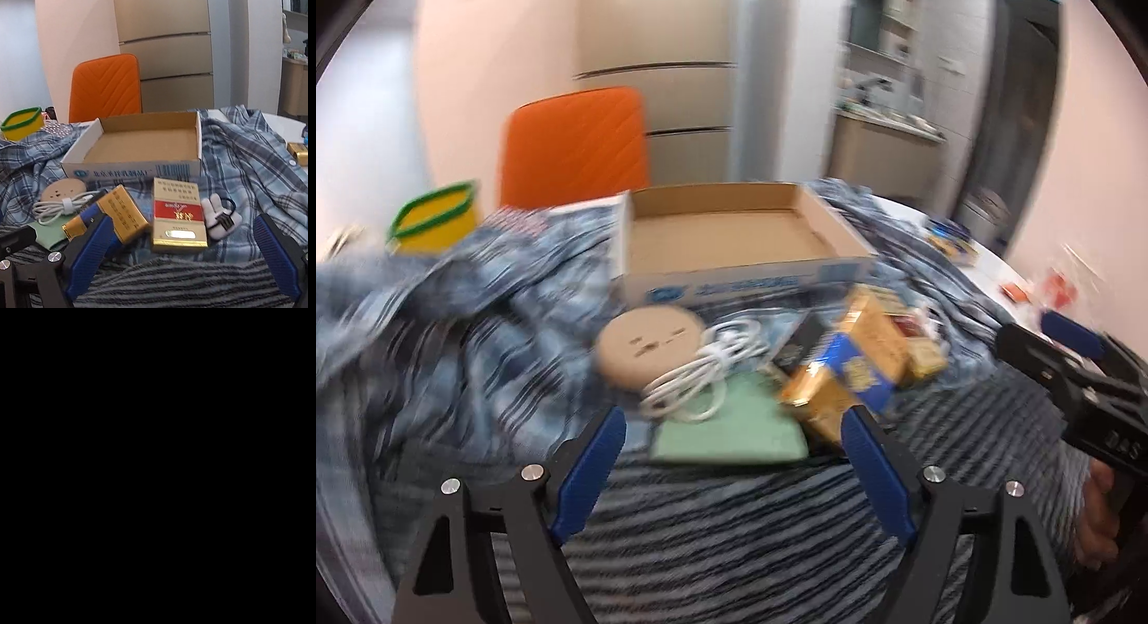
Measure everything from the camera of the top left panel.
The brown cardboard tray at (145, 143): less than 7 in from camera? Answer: no
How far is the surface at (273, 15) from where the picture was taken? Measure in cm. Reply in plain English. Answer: Along the camera's viewing axis, the surface at (273, 15) is 85.4 cm out.
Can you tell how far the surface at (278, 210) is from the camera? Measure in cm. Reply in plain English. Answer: Measured from the camera, the surface at (278, 210) is 20.6 cm away.
